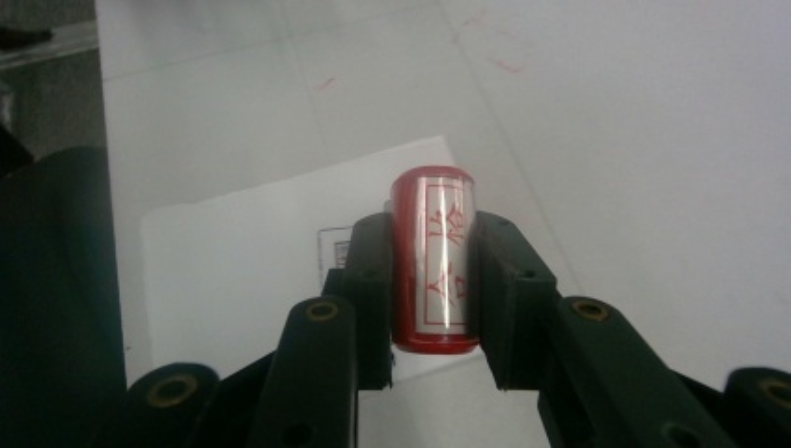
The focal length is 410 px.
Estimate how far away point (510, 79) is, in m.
0.228
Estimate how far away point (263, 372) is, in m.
0.069
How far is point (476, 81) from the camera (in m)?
0.227
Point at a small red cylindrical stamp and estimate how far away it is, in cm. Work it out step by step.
Position in the image: (435, 329)
Opposite edges: (434, 167), (434, 351)
Size in the image = 351 - 167 = 184 px
Actual size: about 4.4 cm
Distance from the camera = focal length * actual size / size in the image = 410 * 4.4 / 184 = 9.8 cm
